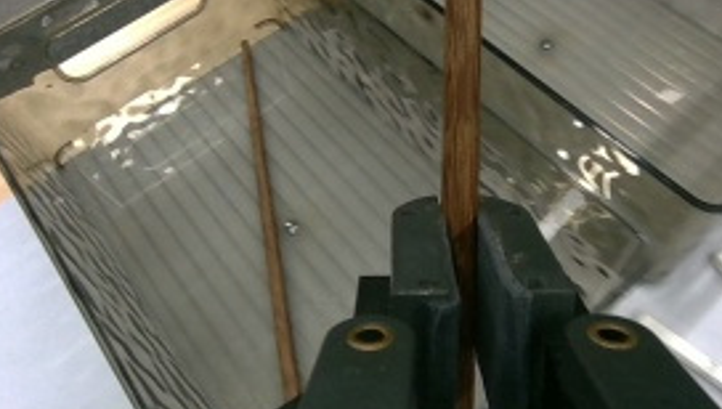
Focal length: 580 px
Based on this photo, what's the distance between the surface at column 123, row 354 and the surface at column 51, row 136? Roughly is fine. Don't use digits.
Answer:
one hundred sixty-nine millimetres
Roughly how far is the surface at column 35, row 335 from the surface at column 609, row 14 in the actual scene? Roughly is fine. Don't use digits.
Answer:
three hundred forty-one millimetres
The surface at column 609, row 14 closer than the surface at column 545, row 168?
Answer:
no
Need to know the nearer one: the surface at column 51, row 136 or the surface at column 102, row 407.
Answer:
the surface at column 102, row 407
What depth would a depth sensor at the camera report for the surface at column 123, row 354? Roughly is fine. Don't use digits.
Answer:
one hundred ninety-six millimetres
